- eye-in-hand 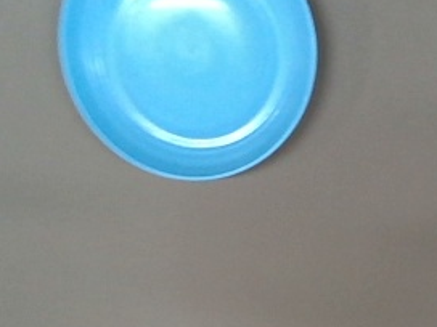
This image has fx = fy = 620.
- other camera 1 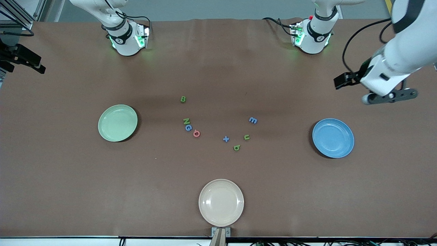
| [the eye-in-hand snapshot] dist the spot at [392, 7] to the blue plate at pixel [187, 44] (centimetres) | 16.4 |
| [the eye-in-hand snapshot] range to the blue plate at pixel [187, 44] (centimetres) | 52.0 |
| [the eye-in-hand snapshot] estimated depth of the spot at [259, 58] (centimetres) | 50.9 |
